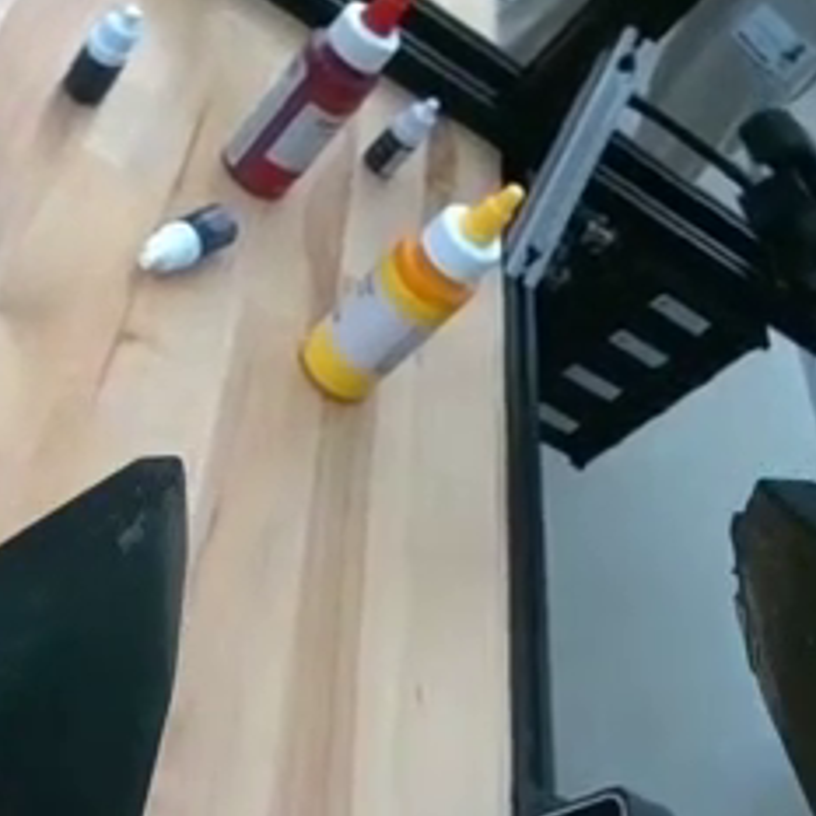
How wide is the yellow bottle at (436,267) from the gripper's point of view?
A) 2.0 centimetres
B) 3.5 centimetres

B

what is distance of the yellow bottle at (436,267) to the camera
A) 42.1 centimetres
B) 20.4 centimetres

A

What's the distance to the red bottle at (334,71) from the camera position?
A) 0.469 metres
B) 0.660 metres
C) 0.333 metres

A

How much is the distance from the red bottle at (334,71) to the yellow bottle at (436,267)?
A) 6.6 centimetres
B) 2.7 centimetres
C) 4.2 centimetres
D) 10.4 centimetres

D

